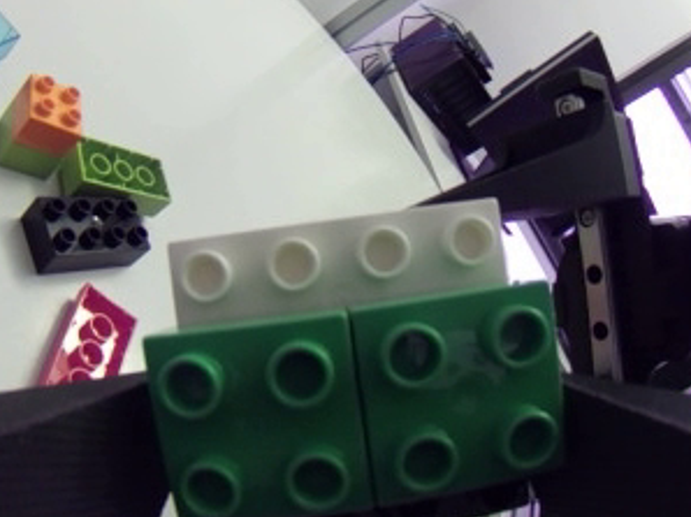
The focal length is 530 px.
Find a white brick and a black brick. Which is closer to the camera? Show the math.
White brick: at (337, 260), depth ≈ 9.1 cm
Black brick: at (84, 228), depth ≈ 23.1 cm
Depths: 9.1 < 23.1
Closer: white brick
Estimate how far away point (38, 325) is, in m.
0.199
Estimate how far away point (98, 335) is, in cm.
21.4
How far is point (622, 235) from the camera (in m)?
0.163
